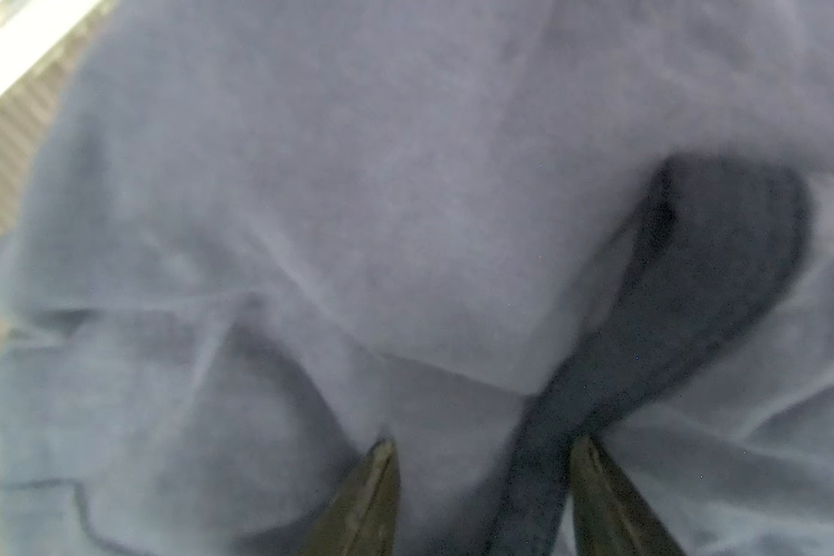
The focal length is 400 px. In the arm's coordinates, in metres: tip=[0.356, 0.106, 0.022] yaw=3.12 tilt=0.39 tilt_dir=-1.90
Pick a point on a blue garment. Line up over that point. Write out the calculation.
Blue garment: pixel (392, 142)
Going straight down, the gripper lands at: (472, 472)
Gap right in the image ≈ -0.018 m
Gap up in the image ≈ 0.072 m
Image right, in the arm's axes = (cos(yaw), sin(yaw)) = (cos(3.12), sin(3.12)) = (-1.000, 0.022)
Image up, in the arm's axes = (-sin(yaw), cos(yaw)) = (-0.022, -1.000)
Move = gap right * image right + gap up * image up = -0.018 * (-1.000, 0.022) + 0.072 * (-0.022, -1.000) = (0.016, -0.072) m
Goal = tip + move = (0.356, 0.106) + (0.016, -0.072) = (0.372, 0.034) m
Distance to move = sqrt(0.016^2 + (-0.072)^2) = 0.074 m
Already lined up (within 0.02 m)? 0.074 >= 0.02, so no
